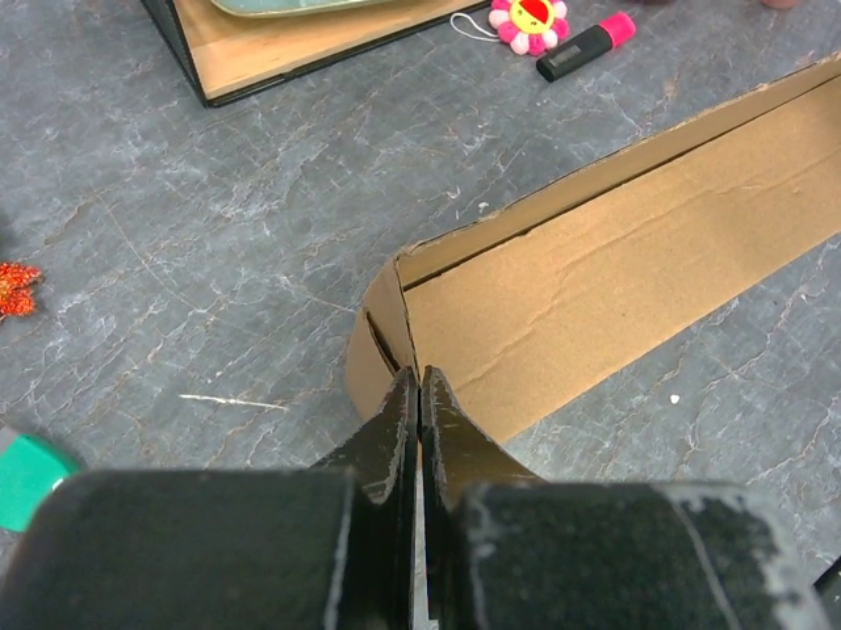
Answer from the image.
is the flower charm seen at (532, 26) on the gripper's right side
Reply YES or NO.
YES

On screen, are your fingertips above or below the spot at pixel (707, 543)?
The fingertips appear above the spot at pixel (707, 543) in the shot.

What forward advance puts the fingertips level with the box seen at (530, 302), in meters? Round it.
Along the gripper's pointing direction, the box seen at (530, 302) lies ahead of the fingertips by 0.04 m.

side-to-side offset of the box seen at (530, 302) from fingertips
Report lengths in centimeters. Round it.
To be in line with the box seen at (530, 302), the fingertips should slide 4 cm right.

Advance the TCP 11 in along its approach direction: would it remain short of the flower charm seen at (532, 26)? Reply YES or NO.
YES

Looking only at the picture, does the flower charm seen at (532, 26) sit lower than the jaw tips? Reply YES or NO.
NO.

